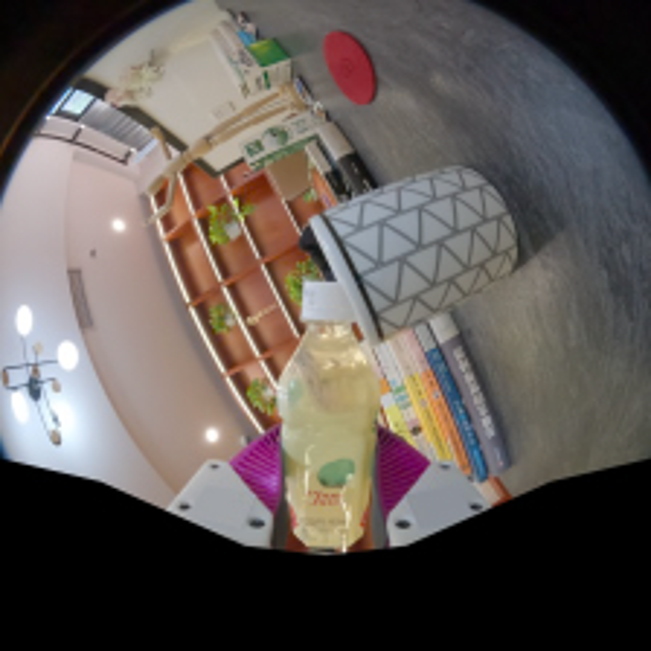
Work out how far the patterned white container at (428, 239) is from the camera's viewpoint. Reply in plain English.
Answer: That's 106 mm.
Estimate depth: point (126, 347). Reply in plain English.
Answer: Looks like 1548 mm.
Find the depth of point (492, 190). Reply in plain English.
Answer: 100 mm from the camera.
checking depth order, point (393, 376) or point (498, 268) nearer the camera? Reply in plain English.
Answer: The closer one is point (498, 268).
how far apart point (138, 254) and the patterned white container at (428, 239)
Reply in plain English.
Answer: They're about 2860 mm apart.
